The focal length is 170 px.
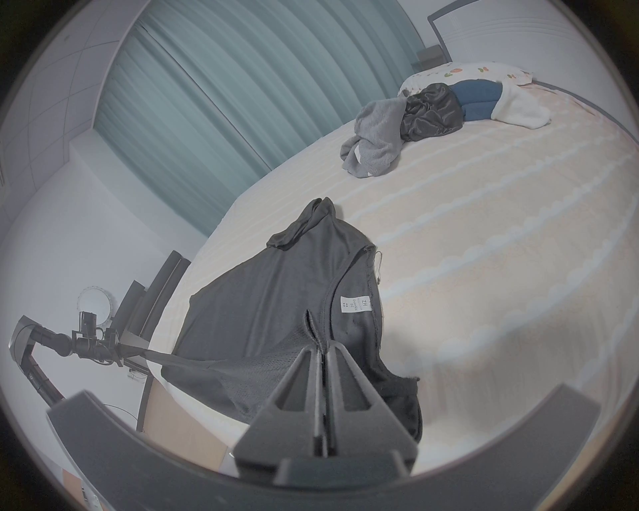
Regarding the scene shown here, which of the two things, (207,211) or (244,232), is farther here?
(207,211)

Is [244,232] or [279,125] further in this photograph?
[279,125]

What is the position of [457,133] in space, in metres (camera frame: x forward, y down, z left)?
(0.270, -0.275, -0.310)

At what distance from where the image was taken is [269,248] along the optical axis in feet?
1.26

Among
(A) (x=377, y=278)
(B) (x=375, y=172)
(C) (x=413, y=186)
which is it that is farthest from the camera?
(B) (x=375, y=172)

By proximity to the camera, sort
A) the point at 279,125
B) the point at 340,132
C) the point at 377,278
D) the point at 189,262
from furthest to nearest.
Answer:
the point at 189,262
the point at 279,125
the point at 340,132
the point at 377,278

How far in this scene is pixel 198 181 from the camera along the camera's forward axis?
1.69 metres

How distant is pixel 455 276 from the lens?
0.465ft

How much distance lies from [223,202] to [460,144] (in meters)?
2.27

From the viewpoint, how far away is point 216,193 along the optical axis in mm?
1824

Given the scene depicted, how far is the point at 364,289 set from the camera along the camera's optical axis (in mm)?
190

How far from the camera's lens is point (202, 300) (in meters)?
0.44

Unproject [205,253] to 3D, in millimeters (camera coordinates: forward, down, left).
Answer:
(871, -14, 647)

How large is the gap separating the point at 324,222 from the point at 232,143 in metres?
1.71

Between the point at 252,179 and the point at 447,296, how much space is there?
1925 mm

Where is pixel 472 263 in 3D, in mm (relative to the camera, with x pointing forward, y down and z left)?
(136, 8, -152)

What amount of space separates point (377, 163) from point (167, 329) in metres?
0.97

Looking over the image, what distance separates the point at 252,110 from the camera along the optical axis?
1.16 meters

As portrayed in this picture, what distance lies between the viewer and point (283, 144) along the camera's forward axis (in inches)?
54.32

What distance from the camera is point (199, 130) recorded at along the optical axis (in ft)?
4.16

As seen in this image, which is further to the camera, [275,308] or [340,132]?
[340,132]

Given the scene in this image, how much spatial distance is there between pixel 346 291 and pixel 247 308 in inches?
7.63

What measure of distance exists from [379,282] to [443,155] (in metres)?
0.28
